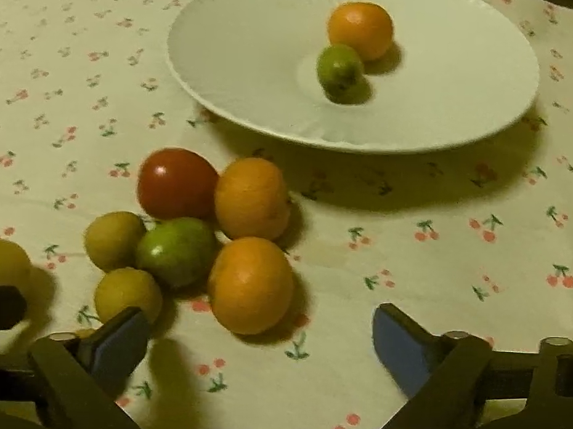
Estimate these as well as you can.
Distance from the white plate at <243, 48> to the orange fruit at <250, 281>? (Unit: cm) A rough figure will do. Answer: It comes to 16 centimeters.
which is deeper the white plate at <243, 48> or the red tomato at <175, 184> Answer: the white plate
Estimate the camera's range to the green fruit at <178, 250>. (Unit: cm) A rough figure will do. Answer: Around 17 centimeters.
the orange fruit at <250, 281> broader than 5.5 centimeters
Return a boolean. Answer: false
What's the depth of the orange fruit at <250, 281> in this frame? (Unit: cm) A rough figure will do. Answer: Close to 16 centimeters.
